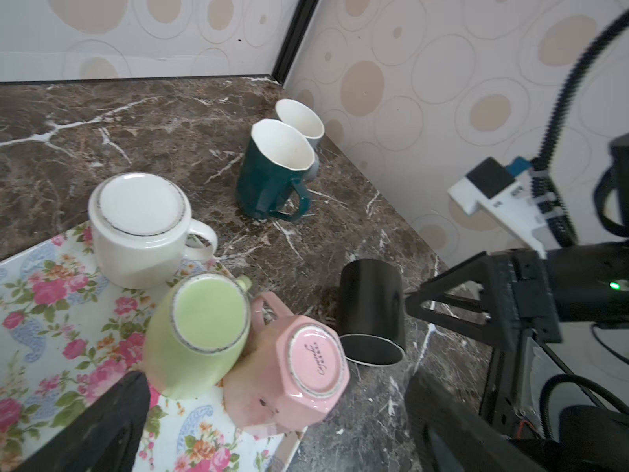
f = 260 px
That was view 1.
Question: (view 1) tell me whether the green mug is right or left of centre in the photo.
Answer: left

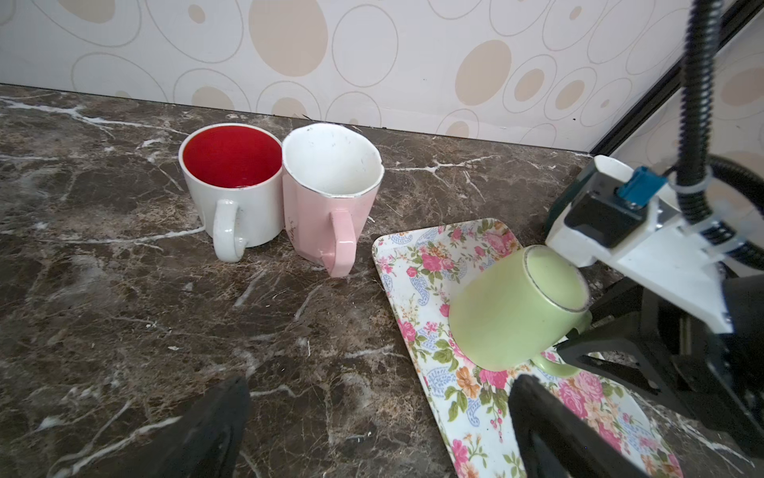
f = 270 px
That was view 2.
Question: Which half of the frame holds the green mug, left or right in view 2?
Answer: right

